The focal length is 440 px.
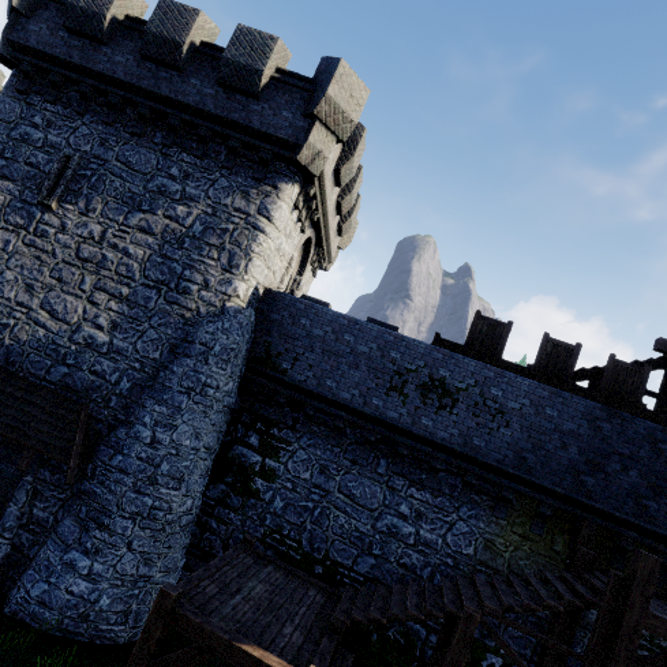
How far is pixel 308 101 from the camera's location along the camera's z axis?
12826 mm

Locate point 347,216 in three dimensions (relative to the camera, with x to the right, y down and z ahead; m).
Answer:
(0.63, -5.38, 20.02)

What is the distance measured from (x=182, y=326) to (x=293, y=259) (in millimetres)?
5232

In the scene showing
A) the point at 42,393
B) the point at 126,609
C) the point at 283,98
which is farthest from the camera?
the point at 283,98

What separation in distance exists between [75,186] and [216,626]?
40.8ft

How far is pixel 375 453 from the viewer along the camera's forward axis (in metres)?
13.0

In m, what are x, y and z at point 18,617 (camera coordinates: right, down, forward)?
(-7.49, 6.75, 10.44)

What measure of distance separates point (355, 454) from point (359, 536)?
2.27 metres

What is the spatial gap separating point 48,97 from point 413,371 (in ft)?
45.7

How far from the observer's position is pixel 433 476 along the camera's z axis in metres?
12.4

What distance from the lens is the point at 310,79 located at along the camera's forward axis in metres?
13.0

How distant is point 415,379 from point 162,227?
342 inches

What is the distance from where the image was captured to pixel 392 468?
12.6 meters

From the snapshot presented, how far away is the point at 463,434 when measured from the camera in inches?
478

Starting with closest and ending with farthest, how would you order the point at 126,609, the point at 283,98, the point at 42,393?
the point at 126,609 → the point at 42,393 → the point at 283,98

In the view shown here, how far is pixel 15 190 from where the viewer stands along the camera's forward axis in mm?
13237

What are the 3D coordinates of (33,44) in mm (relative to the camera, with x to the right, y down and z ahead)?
(-9170, -8836, 13408)

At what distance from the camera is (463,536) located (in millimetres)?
12064

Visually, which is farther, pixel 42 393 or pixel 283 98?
pixel 283 98

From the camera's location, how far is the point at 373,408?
1276 centimetres

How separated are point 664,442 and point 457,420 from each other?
5180 millimetres

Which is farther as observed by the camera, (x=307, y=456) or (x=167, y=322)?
(x=307, y=456)
